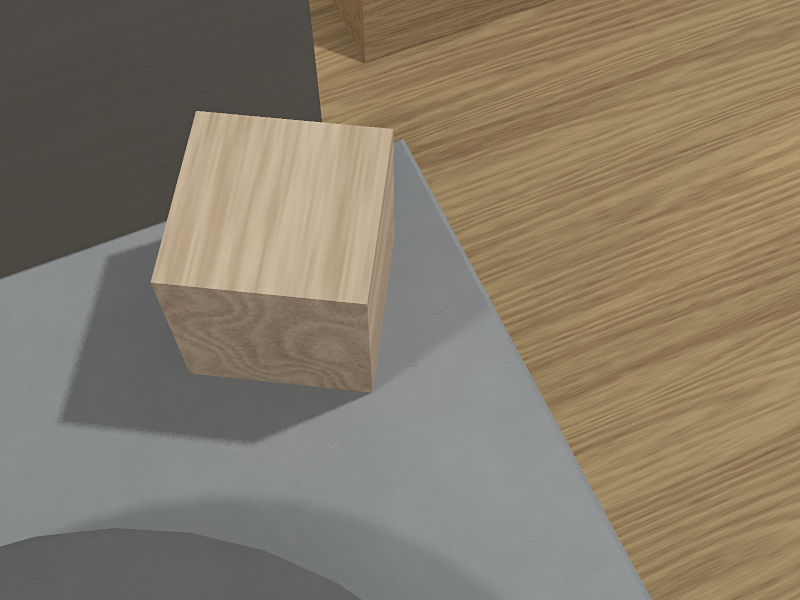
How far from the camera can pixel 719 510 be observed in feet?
3.670

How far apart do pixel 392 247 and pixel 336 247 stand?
6.5cm

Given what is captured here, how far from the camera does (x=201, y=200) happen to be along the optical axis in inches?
10.79

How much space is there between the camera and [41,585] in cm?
26.0

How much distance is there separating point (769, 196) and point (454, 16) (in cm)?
48.0

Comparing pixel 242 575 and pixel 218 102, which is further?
pixel 218 102

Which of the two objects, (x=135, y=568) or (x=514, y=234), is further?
(x=514, y=234)

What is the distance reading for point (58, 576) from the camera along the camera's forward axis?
10.26 inches

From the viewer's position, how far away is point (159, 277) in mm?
263

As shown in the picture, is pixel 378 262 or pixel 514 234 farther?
pixel 514 234

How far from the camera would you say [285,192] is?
27.5 centimetres

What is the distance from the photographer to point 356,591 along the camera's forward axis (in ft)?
0.918

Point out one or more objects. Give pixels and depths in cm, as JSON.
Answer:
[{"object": "cube", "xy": [279, 250], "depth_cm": 26.7}]

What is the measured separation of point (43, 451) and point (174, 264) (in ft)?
0.254

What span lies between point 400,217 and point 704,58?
1.202 m

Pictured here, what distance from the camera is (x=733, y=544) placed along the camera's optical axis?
1101 millimetres

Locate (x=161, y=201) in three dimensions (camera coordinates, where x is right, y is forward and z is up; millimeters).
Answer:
(-125, 543, 52)

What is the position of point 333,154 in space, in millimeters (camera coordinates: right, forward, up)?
(-18, 281, 39)
